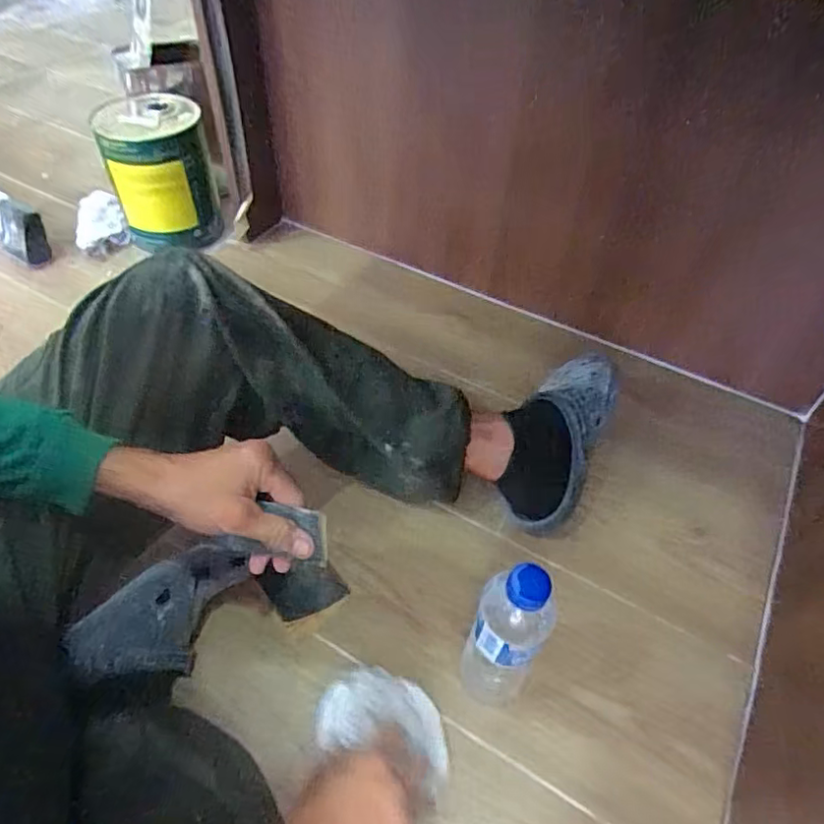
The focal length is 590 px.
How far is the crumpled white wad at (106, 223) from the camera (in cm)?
101.1
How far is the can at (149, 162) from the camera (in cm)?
93.9
